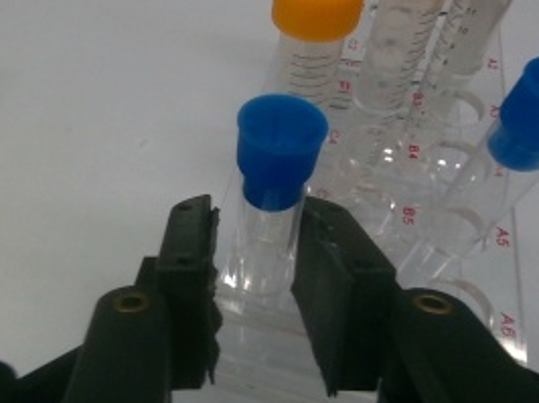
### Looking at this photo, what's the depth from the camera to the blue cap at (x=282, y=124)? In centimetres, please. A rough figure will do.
7 centimetres.

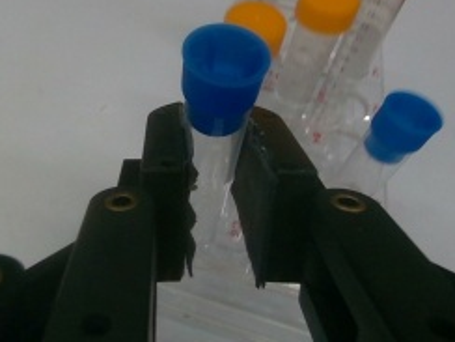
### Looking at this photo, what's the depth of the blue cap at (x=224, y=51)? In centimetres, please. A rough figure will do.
7 centimetres.

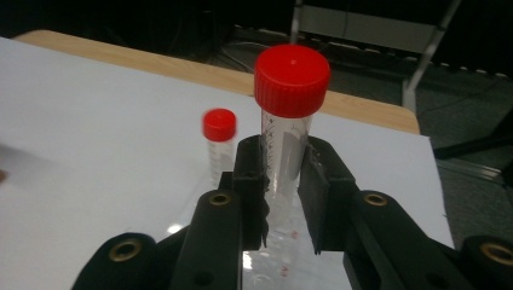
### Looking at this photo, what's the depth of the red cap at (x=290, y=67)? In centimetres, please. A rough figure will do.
6 centimetres.

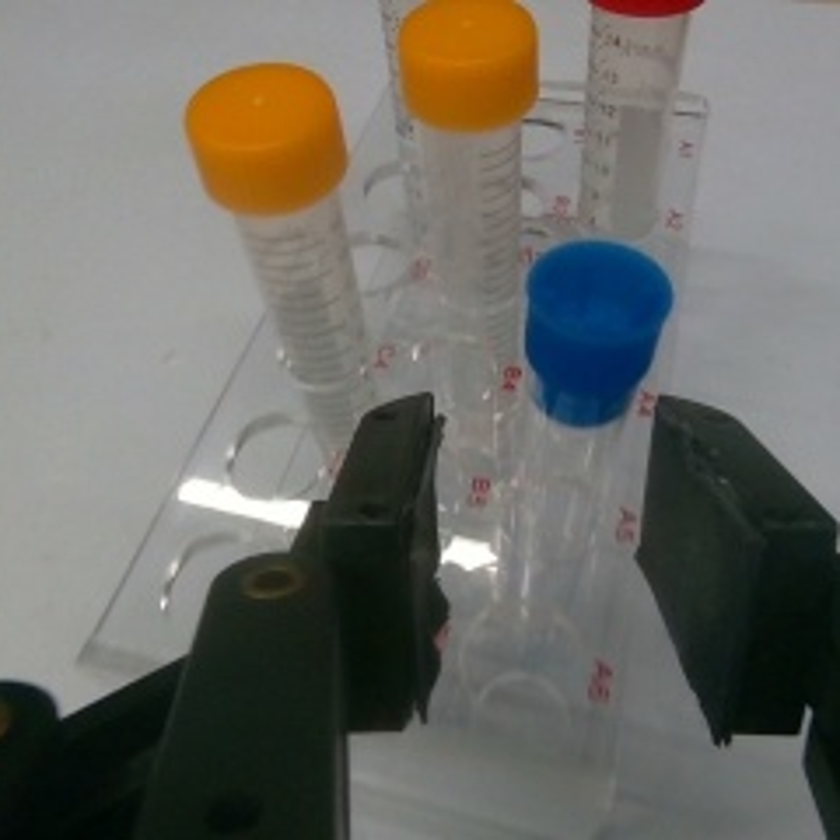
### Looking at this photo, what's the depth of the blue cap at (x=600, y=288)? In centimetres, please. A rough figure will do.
9 centimetres.

